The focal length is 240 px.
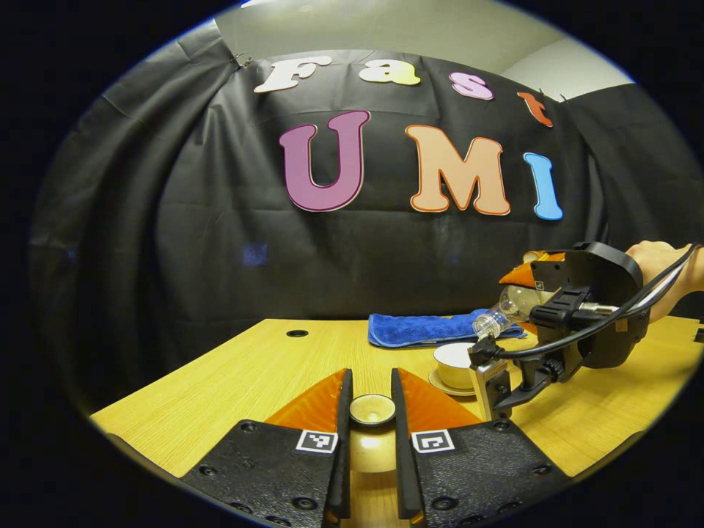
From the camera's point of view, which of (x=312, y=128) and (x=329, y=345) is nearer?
(x=329, y=345)

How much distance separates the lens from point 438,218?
0.60 meters

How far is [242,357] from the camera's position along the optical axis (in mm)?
349

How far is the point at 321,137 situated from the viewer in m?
0.59

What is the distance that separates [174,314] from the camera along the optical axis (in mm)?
530

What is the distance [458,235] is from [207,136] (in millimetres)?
885

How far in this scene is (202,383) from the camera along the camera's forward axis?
229 millimetres

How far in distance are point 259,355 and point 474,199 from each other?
68.7cm

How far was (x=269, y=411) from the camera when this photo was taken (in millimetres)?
196

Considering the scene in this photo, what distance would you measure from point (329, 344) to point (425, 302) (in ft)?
1.08

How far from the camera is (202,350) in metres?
0.56

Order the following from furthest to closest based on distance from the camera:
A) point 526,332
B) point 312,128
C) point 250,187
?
point 250,187 → point 312,128 → point 526,332

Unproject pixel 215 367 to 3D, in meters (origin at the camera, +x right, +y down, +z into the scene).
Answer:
(-0.218, 0.180, 0.291)

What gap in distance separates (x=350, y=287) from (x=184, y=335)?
1.769 ft

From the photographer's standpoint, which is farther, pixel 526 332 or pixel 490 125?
pixel 490 125

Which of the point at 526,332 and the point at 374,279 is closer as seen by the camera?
the point at 526,332

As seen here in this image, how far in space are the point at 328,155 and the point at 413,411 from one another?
2.159 ft

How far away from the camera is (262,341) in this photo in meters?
0.45

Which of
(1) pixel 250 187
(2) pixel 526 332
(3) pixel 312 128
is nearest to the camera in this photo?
(2) pixel 526 332

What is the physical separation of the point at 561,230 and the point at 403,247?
60.2cm

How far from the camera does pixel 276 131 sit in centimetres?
61.7

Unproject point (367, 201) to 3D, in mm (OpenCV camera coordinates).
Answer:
(40, -191, 607)

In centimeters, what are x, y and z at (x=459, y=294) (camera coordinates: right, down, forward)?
(31.6, 10.2, 63.4)
